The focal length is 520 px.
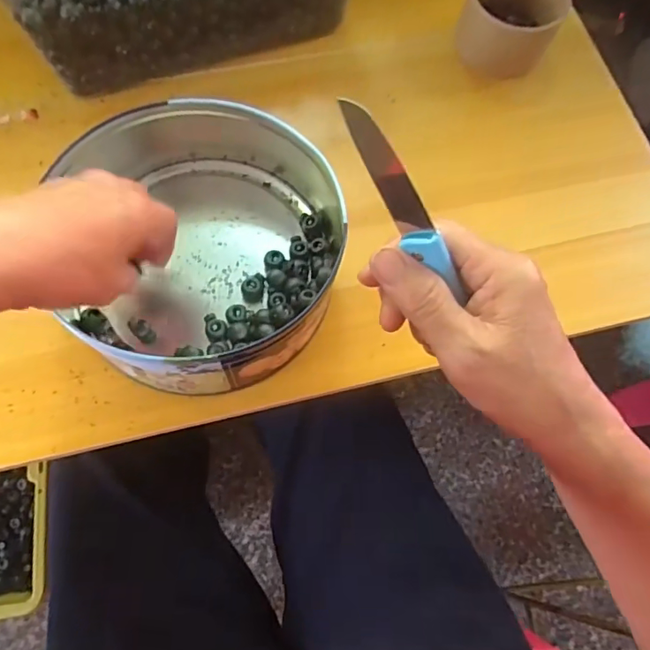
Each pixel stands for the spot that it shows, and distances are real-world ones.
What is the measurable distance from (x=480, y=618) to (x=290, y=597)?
0.165 metres

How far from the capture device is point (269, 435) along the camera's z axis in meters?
0.497

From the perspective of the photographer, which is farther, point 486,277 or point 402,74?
point 402,74

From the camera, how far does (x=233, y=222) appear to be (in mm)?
397

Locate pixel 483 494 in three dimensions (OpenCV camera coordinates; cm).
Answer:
(25.7, 27.6, 85.2)

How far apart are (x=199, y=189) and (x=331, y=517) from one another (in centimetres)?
30.9

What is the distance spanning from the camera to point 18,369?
353 millimetres

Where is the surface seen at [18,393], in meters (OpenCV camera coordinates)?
(-0.211, 0.047, 0.348)

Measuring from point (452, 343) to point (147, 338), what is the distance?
218mm

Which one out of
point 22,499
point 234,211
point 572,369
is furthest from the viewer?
point 22,499

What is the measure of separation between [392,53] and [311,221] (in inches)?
7.33

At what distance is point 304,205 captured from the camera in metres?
0.403

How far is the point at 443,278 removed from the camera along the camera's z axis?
24.7cm

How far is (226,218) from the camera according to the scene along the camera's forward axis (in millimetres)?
397

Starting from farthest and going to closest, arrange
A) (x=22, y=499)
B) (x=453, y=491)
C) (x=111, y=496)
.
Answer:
(x=453, y=491), (x=22, y=499), (x=111, y=496)

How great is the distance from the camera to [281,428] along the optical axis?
1.597 ft

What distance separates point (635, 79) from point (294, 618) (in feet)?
3.684

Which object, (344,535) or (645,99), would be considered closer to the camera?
(344,535)

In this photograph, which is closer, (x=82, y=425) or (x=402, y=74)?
(x=82, y=425)

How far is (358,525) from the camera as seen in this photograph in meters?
0.465

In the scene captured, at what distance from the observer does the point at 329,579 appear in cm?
46.1

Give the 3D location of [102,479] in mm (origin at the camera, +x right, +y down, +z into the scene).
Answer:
(-195, 134, 443)

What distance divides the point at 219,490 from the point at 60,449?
20.77 inches
